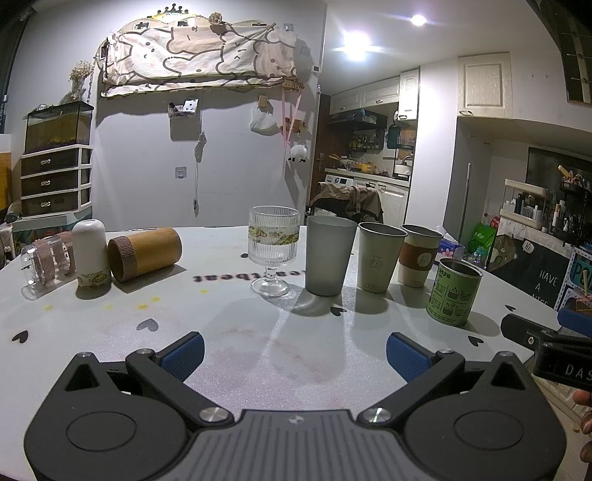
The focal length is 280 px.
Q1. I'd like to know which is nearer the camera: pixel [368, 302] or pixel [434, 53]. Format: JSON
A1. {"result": "pixel [368, 302]"}

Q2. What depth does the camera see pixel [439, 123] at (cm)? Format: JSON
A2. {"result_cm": 165}

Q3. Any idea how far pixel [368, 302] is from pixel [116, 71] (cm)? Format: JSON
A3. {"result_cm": 139}

